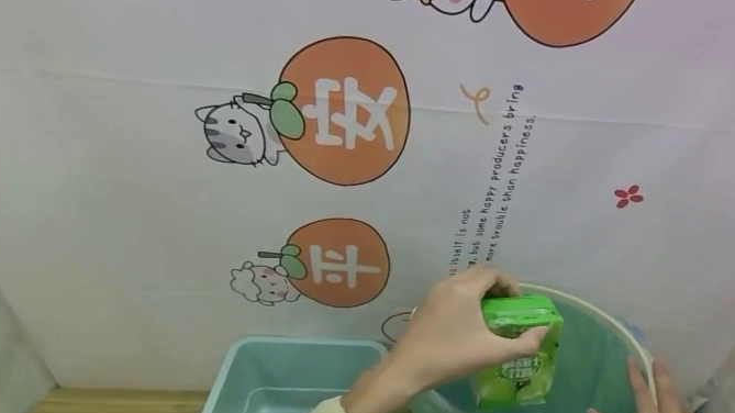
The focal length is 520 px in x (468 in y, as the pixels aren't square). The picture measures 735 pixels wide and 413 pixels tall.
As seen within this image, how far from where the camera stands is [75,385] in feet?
2.692

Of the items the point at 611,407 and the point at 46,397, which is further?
the point at 46,397

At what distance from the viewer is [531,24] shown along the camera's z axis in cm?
44.8

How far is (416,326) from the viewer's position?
0.387 metres

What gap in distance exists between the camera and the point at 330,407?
14.54 inches

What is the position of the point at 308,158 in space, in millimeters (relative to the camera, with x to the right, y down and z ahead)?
(-58, -53, 539)

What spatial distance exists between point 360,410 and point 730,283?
0.541 meters

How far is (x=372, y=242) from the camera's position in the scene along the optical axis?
60.2 centimetres

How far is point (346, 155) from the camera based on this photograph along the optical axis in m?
0.535

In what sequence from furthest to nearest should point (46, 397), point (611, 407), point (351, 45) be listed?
1. point (46, 397)
2. point (611, 407)
3. point (351, 45)

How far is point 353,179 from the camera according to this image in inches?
21.61

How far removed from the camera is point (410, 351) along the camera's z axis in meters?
0.363

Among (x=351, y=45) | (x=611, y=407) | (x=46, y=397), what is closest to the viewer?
(x=351, y=45)

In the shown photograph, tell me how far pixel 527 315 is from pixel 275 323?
40.3 cm

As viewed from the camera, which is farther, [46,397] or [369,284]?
[46,397]

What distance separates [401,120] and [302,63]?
10.3 cm

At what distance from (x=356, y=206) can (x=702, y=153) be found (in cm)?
37.5

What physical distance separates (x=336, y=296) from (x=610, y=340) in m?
0.338

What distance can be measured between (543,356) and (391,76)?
0.303 m

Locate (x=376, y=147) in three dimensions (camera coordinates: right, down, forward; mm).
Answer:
(10, -64, 526)

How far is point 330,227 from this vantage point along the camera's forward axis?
596mm

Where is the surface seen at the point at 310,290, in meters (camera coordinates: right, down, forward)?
(-0.071, 0.119, 0.662)
